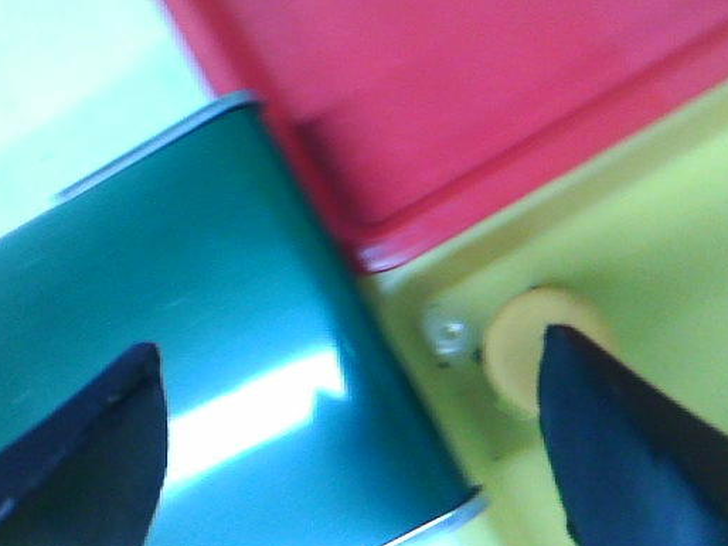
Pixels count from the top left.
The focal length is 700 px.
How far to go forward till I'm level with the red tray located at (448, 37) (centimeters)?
21.5 cm.
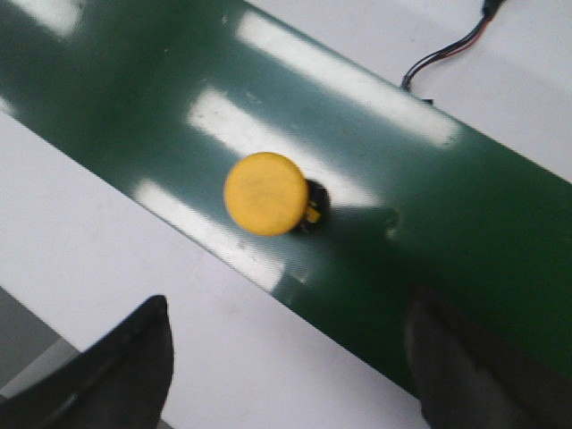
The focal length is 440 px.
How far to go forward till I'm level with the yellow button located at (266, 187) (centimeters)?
6.3 cm.
